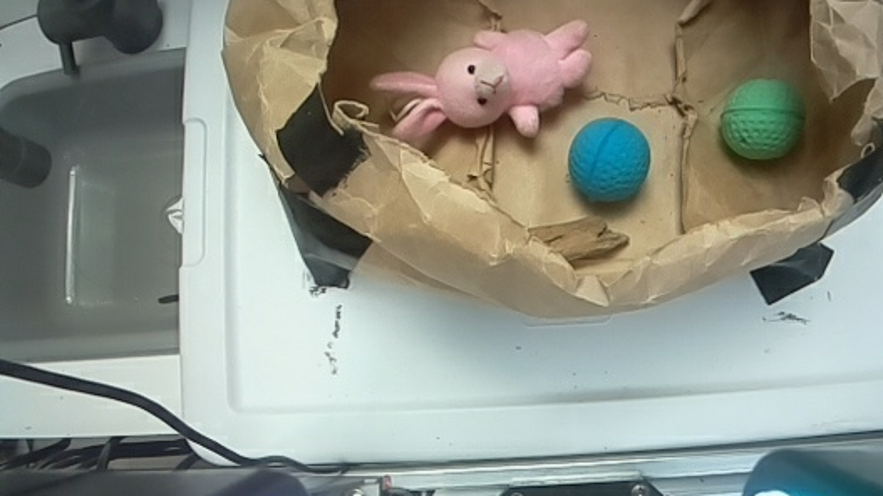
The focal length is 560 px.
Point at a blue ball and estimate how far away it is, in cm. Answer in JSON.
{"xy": [609, 151], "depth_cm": 26.1}
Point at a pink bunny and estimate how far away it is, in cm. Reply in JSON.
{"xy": [515, 74], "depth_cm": 26.4}
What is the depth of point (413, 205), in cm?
17.2
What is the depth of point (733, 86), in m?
0.292
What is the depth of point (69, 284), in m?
0.317
